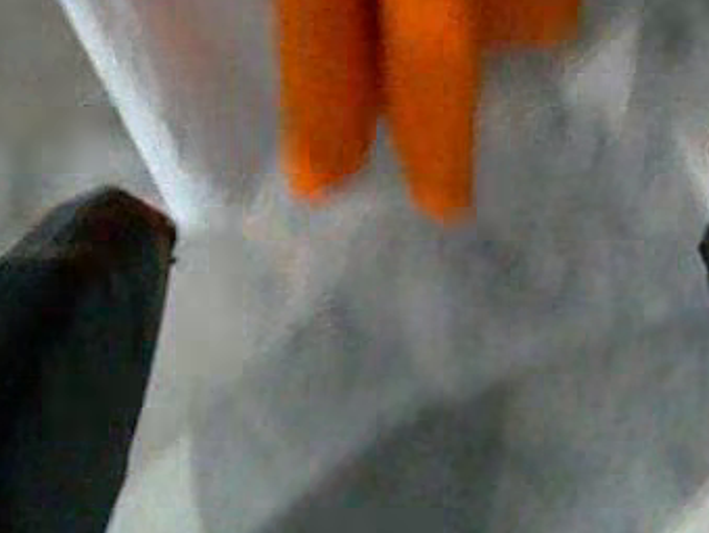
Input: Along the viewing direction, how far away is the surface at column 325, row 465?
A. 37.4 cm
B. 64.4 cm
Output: B. 64.4 cm
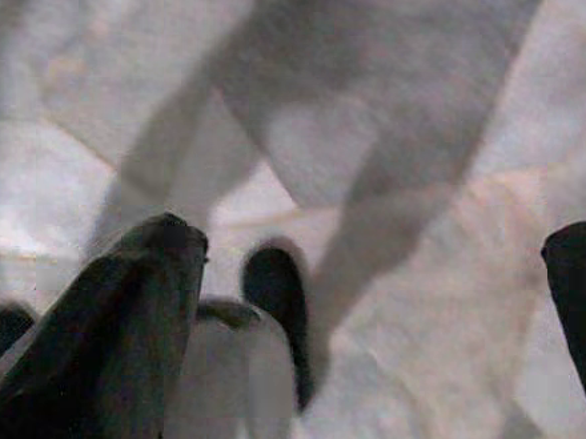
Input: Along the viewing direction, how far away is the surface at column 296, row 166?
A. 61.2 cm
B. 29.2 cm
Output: A. 61.2 cm
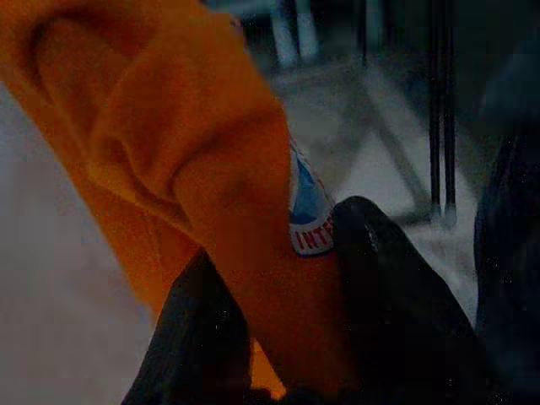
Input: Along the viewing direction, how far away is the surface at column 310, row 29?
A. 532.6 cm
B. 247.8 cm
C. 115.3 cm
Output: C. 115.3 cm
